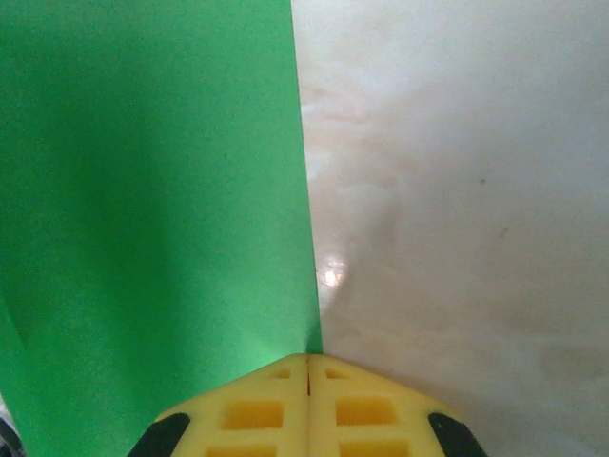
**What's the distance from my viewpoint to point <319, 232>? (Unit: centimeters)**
About 7.7 centimeters

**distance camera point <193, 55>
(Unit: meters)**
About 0.079 meters

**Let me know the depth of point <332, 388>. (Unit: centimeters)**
About 7.2 centimeters

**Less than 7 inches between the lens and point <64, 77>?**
Yes

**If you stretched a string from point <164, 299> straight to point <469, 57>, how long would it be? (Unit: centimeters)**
About 10.1 centimeters

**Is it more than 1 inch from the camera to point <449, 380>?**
Yes

